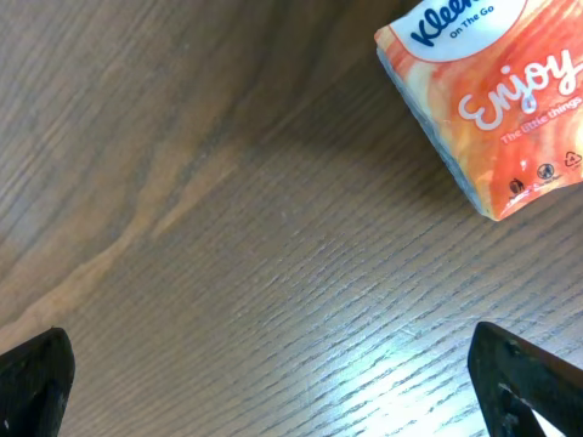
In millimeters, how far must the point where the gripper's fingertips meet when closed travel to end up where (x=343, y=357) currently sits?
89

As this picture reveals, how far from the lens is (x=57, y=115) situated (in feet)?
0.687

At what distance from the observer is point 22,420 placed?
77 mm

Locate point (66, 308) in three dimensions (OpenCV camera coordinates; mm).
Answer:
(-132, 53, 221)

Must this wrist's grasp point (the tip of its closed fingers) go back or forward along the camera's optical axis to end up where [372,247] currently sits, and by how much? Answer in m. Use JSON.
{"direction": "forward", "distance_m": 0.071}

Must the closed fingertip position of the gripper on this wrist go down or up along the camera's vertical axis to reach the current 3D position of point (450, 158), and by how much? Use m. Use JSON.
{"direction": "up", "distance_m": 0.054}

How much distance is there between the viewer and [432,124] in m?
0.127

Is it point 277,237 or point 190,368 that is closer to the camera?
point 277,237

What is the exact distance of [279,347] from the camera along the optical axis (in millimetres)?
183

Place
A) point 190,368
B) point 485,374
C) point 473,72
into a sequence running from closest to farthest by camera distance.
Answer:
1. point 485,374
2. point 473,72
3. point 190,368

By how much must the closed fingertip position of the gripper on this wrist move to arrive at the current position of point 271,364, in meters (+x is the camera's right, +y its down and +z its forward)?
(-0.003, 0.034, 0.090)

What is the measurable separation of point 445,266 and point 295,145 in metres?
0.078

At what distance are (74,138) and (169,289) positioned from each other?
0.098 m

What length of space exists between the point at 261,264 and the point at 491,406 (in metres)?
0.110

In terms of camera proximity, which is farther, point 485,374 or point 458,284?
point 458,284

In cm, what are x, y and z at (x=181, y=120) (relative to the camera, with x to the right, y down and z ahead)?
(-5.3, -4.7, 18.7)

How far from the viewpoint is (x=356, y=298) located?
170 mm

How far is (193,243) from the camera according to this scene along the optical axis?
19.1 centimetres

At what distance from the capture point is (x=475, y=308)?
0.157 m

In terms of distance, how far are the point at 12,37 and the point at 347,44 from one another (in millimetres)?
194

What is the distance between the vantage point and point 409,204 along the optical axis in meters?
0.160

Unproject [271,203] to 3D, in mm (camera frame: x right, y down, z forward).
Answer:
(-9, -7, 177)

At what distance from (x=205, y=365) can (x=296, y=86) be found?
14.1cm

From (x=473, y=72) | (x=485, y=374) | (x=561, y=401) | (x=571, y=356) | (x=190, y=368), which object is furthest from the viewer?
(x=190, y=368)

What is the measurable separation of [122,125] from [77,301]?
0.105 m

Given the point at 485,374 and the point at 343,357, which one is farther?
the point at 343,357

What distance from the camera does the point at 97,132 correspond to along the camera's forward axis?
0.664 ft
